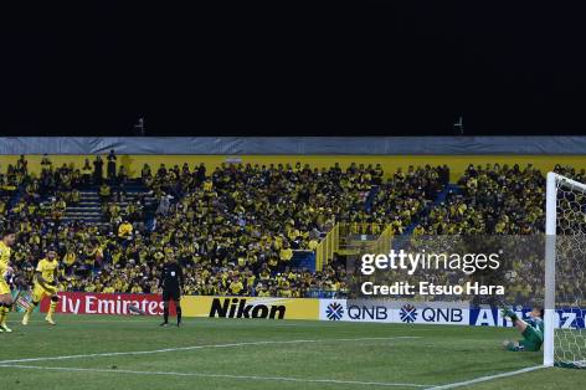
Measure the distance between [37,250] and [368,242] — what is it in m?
14.6

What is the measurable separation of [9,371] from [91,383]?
1953 millimetres

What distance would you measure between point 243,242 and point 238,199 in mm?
3815

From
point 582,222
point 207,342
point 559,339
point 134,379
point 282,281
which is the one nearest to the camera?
point 134,379

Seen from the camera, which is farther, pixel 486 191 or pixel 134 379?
pixel 486 191

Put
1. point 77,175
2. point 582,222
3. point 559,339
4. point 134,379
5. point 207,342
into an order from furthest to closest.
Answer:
point 77,175 → point 582,222 → point 559,339 → point 207,342 → point 134,379

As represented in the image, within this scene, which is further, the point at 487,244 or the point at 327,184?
the point at 327,184

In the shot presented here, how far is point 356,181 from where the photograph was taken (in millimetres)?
51228

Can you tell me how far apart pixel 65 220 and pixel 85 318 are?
1466 centimetres

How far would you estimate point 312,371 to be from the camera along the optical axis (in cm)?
1741

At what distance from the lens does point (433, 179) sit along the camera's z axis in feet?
165

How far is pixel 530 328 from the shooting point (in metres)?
22.9

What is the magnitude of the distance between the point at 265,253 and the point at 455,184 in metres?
11.0

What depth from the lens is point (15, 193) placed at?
54700 mm

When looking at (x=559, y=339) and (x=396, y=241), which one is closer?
(x=559, y=339)

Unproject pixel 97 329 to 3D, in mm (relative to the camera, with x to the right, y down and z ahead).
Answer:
(-5109, 3520, 29240)

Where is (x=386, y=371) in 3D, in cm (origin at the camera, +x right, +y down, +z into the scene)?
(148, 278, 1768)

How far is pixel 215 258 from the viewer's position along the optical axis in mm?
46699

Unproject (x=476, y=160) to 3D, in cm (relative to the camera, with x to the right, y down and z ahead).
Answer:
(876, -163, 5371)

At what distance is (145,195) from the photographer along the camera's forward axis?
175 ft

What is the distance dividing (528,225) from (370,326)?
10.1 metres

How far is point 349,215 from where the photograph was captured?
47.9m

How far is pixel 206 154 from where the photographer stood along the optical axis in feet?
186
